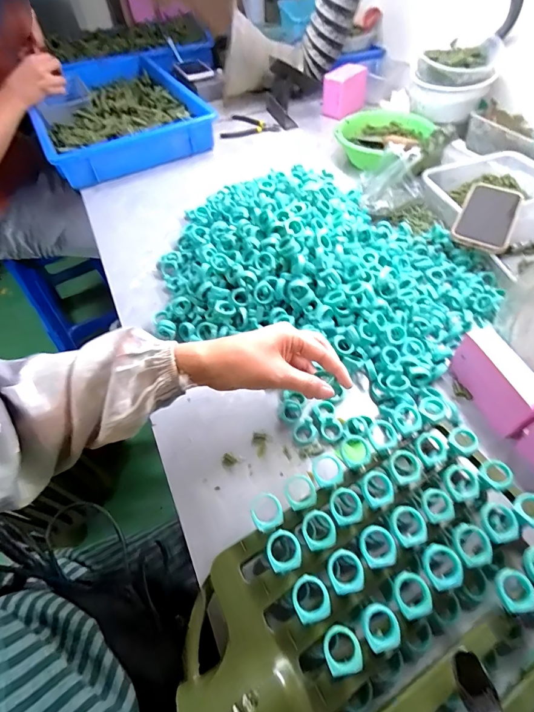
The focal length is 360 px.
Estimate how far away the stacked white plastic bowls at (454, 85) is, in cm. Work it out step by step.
Edge pixels: (410, 77), (497, 76)
Physical size: about 18.8 cm
Apparent size = sqrt((497 - 410)^2 + (77 - 76)^2) = 87 px
Depth = focal length * physical size / apparent size = 360 * 18.8 / 87 = 77.8 cm
